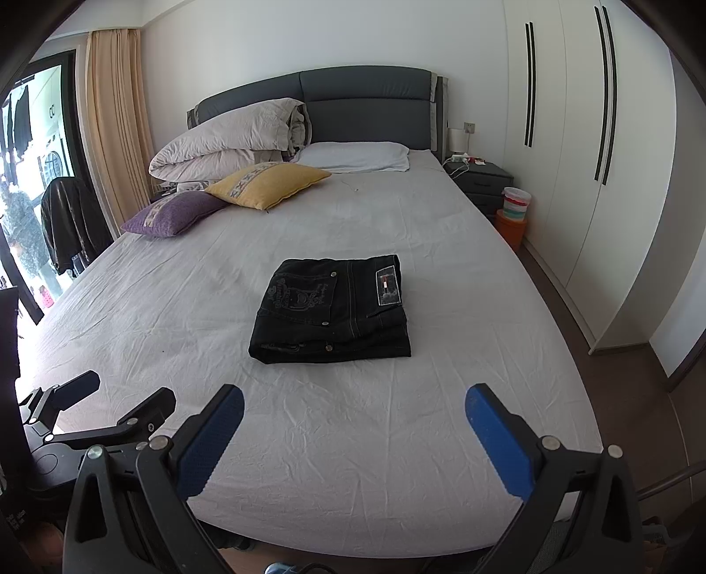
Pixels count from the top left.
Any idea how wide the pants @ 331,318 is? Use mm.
236 mm
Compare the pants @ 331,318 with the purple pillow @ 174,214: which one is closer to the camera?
The pants is nearer the lens.
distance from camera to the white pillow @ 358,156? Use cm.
Close to 136.6 cm.
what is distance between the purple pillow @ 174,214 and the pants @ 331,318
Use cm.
81.2 cm or so.
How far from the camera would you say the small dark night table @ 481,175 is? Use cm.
About 148.5 cm from the camera.
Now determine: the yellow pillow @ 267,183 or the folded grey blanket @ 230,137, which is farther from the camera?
The more distant is the folded grey blanket.
